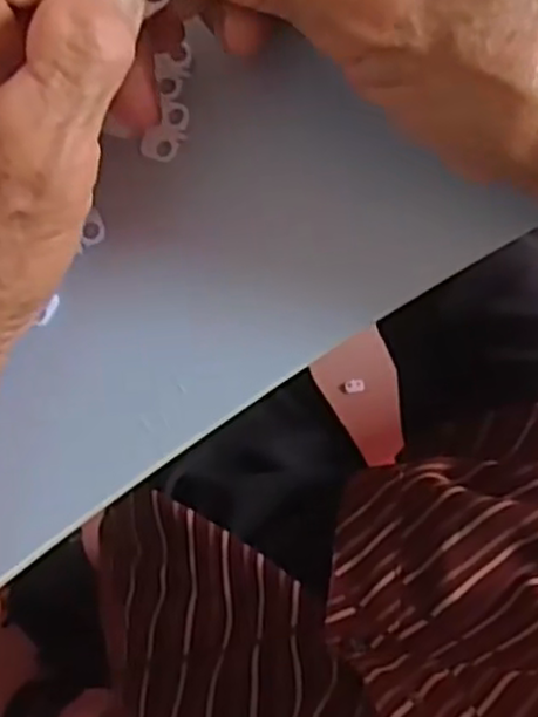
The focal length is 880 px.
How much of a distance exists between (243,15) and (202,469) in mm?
296

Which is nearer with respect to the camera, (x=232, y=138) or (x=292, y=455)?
(x=232, y=138)

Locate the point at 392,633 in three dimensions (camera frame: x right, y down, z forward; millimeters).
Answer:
(54, 120, 386)

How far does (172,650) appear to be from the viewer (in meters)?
0.42

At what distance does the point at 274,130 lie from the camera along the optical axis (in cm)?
25.8

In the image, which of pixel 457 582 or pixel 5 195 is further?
pixel 457 582

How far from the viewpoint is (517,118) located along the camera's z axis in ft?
0.64

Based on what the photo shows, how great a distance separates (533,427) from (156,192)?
24.2 centimetres

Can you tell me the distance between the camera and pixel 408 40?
19.1 centimetres

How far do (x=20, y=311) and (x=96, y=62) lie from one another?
0.06 meters

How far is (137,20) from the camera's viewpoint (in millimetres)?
203

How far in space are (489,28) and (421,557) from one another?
0.866 feet

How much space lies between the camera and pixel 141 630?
17.47 inches

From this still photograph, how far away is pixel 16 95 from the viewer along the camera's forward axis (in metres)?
0.18

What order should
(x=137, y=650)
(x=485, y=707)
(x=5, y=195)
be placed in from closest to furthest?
(x=5, y=195)
(x=485, y=707)
(x=137, y=650)

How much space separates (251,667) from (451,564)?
0.335 ft

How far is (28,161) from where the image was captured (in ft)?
0.60

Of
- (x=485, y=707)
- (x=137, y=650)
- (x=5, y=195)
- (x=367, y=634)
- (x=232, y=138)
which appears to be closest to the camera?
(x=5, y=195)

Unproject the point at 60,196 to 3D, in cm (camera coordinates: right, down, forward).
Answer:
(-4.5, -3.5, 18.9)

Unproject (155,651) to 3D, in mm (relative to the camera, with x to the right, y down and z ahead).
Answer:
(-55, 142, 428)

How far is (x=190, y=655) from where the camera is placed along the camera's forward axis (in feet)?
1.38

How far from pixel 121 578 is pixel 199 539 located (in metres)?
0.05
